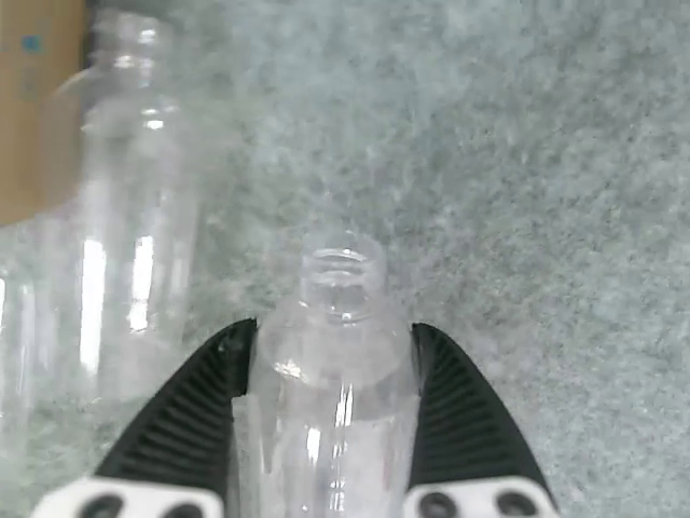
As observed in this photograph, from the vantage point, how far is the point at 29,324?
185 mm

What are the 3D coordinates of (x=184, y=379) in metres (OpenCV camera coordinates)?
(-0.037, 0.026, 0.106)

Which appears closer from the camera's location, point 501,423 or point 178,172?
point 501,423

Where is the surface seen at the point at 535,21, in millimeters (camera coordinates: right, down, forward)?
(58, -76, 155)

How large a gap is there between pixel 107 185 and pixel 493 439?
0.484ft

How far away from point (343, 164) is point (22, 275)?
0.409 feet

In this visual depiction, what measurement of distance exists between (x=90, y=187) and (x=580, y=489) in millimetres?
238

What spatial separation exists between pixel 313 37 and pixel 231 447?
0.123m

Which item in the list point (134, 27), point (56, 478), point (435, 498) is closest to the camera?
point (435, 498)

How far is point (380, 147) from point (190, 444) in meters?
0.112

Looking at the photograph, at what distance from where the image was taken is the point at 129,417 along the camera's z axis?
0.655ft

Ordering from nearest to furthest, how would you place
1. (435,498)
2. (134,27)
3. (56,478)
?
1. (435,498)
2. (134,27)
3. (56,478)

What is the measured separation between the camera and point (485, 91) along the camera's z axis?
0.529ft

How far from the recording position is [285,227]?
17.4 cm

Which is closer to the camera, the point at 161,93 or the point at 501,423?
the point at 501,423

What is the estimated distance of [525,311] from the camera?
7.43 inches

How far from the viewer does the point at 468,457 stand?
0.086m

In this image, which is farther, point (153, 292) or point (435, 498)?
point (153, 292)

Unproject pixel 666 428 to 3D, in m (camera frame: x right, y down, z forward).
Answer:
(0.136, 0.073, 0.211)

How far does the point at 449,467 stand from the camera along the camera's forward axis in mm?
84

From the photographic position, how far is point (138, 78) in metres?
0.157

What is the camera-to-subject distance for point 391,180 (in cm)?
17.0

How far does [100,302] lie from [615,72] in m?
0.198
